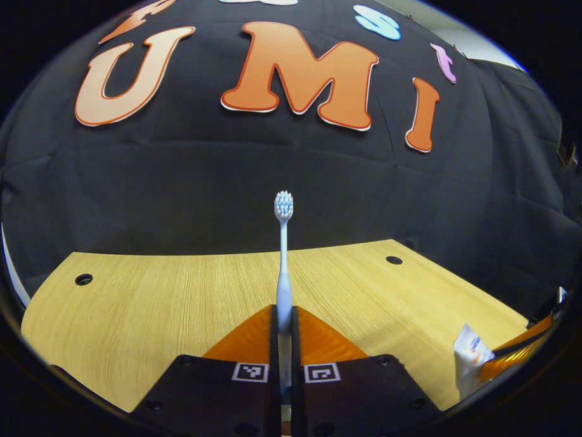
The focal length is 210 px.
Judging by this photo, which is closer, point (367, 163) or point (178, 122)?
point (178, 122)

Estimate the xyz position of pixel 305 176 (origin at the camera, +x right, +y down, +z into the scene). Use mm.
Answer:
(37, -121, 503)

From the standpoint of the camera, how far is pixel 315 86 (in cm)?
39.4

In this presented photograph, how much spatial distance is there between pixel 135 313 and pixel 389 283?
0.566 meters

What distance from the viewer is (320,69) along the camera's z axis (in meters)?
0.372

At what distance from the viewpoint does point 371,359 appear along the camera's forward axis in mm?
61

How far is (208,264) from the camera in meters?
0.472

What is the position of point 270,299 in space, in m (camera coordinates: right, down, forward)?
(-0.040, 0.183, 0.378)

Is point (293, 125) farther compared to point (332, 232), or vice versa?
point (332, 232)

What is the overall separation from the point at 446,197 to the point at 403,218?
1.100 ft

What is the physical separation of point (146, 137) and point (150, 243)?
0.991 ft

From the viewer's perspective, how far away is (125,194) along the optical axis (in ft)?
1.184

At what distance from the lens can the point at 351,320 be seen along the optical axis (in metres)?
0.320

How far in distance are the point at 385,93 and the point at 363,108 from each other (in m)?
0.119

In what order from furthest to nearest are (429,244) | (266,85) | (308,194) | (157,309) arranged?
(429,244) → (308,194) → (266,85) → (157,309)

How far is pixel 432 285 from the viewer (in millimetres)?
426

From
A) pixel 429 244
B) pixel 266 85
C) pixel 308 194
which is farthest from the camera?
pixel 429 244

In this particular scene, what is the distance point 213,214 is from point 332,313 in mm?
364

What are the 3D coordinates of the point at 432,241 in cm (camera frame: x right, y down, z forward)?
(71.7, 12.5, 84.8)

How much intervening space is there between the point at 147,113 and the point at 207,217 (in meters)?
0.323

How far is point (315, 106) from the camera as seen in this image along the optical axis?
0.426m

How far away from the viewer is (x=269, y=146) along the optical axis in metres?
0.441

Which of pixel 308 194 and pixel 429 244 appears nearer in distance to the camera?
pixel 308 194
